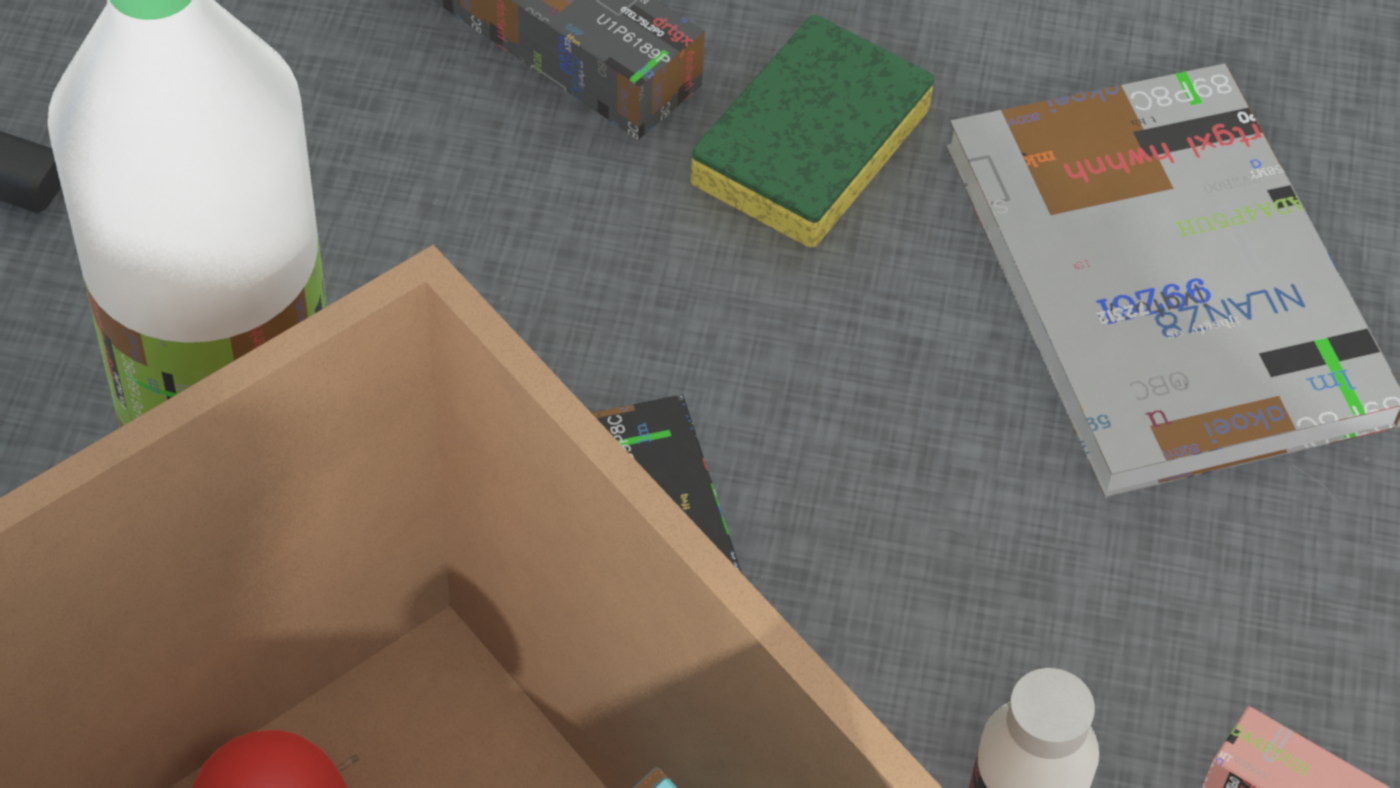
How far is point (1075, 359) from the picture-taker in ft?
3.882

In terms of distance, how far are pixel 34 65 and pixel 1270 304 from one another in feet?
1.895

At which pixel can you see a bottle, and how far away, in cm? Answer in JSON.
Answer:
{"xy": [1040, 736], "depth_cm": 97.5}

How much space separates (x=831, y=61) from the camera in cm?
126.9

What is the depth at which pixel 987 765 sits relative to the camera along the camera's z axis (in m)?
1.004

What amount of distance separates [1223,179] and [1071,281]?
0.095 m

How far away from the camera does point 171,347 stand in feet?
3.302

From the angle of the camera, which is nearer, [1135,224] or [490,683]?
[490,683]

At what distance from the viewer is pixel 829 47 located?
1.274 metres

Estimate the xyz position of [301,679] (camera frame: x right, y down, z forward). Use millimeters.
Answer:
(-156, 112, 1078)

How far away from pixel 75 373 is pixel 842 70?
0.372 metres

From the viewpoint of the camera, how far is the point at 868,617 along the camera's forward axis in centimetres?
112.6

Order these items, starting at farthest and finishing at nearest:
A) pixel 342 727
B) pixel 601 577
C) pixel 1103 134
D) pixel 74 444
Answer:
pixel 1103 134 → pixel 74 444 → pixel 342 727 → pixel 601 577

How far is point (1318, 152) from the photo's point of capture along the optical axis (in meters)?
1.280

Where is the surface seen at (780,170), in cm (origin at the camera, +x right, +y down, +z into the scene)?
(3.6, -10.0, 123.0)

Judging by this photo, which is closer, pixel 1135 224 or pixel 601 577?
pixel 601 577

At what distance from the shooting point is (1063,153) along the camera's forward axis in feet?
4.101

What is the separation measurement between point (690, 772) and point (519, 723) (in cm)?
12.6
